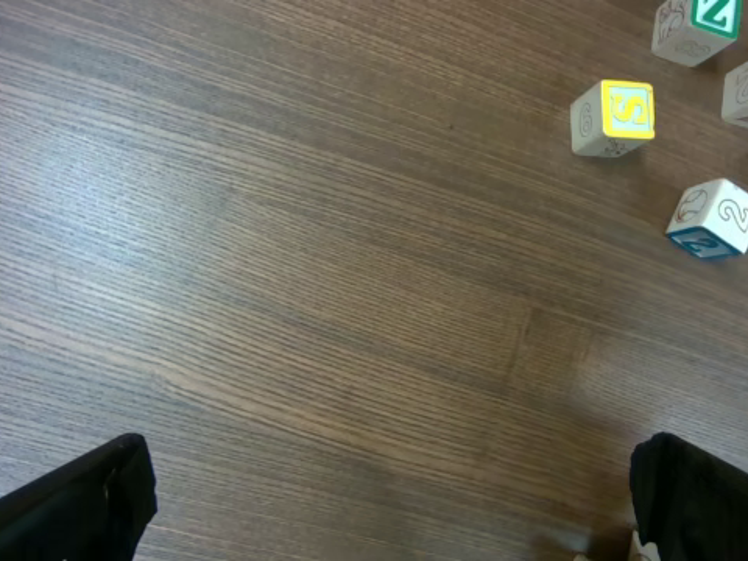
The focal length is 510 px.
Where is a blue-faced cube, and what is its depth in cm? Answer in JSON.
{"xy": [717, 215], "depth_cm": 26.0}
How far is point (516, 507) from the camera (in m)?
0.26
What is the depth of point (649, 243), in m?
0.28
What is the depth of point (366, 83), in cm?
26.2
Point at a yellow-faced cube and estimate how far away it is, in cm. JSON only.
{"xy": [613, 109], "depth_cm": 25.2}
